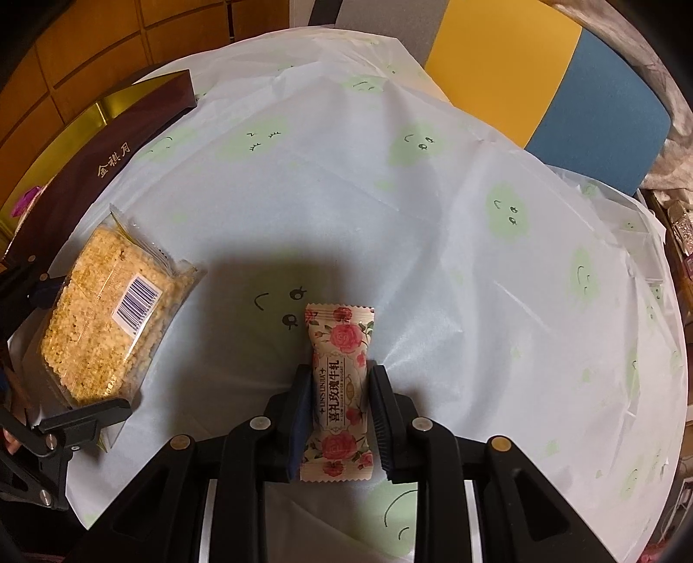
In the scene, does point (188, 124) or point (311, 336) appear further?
point (188, 124)

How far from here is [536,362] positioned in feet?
0.43

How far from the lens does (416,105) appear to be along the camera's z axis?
0.708 feet

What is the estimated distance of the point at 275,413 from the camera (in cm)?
8.6

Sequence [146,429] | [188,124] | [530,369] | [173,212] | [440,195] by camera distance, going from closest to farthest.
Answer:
1. [146,429]
2. [530,369]
3. [173,212]
4. [440,195]
5. [188,124]

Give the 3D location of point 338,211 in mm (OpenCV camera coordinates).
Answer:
(-1, -55, 158)

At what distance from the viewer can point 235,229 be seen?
0.15 m

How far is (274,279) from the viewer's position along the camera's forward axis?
13.7 centimetres

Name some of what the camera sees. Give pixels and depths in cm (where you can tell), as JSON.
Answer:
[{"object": "box", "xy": [87, 160]}, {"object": "thin cloth", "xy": [433, 243], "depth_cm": 15.4}, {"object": "nougat", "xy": [340, 390], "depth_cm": 10.8}]

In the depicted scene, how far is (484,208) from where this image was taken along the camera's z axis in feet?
0.57

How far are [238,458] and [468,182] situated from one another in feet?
0.74

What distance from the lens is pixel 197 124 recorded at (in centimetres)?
19.3

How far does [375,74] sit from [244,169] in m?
0.25

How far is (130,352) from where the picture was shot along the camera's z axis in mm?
96

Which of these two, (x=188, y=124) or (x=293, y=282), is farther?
(x=188, y=124)

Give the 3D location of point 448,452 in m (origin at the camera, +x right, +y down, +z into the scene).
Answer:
(0.031, 0.043, 0.063)

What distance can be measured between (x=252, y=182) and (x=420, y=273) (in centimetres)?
12.6

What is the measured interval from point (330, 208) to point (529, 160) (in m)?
0.26
